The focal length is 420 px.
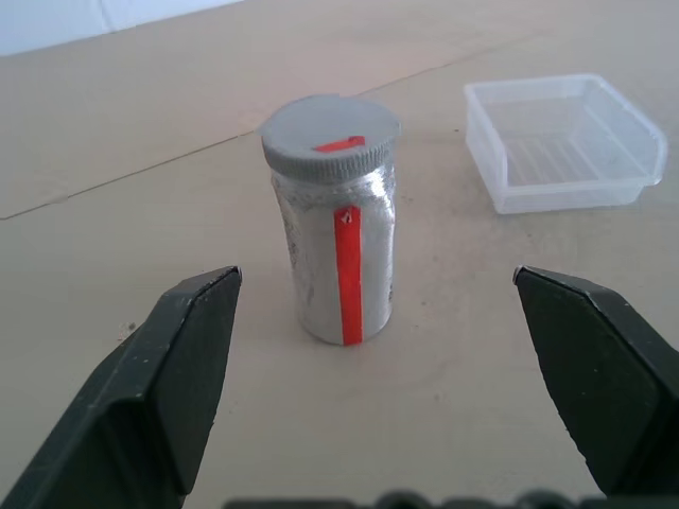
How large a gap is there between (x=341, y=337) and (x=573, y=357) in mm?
131

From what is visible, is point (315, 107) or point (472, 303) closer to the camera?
point (315, 107)

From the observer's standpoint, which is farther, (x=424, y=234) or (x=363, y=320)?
(x=424, y=234)

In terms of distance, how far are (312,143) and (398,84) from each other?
30.6 cm

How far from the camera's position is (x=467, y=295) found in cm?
22.6

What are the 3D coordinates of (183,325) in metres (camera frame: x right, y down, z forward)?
(-0.026, 0.012, 0.070)

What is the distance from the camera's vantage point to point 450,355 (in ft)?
0.660

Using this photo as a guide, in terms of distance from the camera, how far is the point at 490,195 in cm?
28.1

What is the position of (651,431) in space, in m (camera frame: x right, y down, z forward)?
(0.047, 0.027, 0.061)

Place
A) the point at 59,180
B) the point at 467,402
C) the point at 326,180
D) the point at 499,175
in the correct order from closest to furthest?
the point at 326,180 < the point at 467,402 < the point at 499,175 < the point at 59,180

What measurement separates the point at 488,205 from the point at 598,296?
0.685 ft

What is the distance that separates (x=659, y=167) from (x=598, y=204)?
0.039 m

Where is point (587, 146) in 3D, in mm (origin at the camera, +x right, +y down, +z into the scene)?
(181, -79, 301)

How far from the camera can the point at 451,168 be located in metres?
0.305

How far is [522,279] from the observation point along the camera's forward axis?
98mm

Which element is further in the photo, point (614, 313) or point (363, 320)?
point (363, 320)

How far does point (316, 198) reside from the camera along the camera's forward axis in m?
0.145

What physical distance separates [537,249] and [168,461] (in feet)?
0.767

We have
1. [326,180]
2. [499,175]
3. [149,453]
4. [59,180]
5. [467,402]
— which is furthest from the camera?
[59,180]

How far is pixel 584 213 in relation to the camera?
0.264 metres

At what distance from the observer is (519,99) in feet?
1.033

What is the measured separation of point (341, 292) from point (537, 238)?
0.143m

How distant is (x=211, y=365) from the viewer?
0.082 m
